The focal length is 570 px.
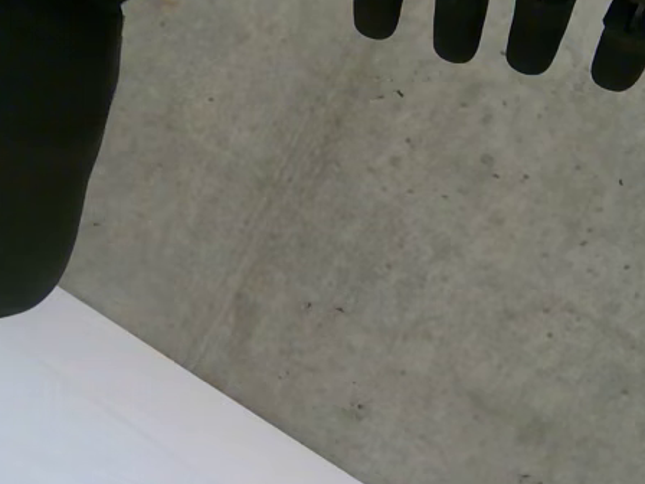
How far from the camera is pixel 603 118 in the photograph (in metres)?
0.606

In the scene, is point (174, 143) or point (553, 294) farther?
point (174, 143)

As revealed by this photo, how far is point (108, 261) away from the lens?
0.768m

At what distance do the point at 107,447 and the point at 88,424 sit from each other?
0.113 feet

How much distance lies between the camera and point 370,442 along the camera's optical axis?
0.667 m

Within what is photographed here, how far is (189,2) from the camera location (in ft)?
2.437

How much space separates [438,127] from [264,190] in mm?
224

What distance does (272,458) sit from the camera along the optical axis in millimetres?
619

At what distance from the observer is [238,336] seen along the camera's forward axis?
0.715m

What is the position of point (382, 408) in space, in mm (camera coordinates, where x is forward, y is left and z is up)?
(664, -71, -197)

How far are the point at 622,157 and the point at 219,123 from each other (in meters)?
0.476

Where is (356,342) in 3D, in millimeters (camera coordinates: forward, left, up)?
(674, -41, -120)

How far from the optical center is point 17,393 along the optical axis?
0.513 metres

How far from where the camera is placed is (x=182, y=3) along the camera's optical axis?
2.445ft

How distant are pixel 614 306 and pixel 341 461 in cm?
36.1

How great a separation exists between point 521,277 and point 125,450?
0.441 metres

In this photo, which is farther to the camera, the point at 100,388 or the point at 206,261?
the point at 206,261

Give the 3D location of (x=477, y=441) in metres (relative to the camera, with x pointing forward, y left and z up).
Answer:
(0.633, -0.178, -0.229)

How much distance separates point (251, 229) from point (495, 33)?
0.368 metres

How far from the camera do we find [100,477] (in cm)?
45.6
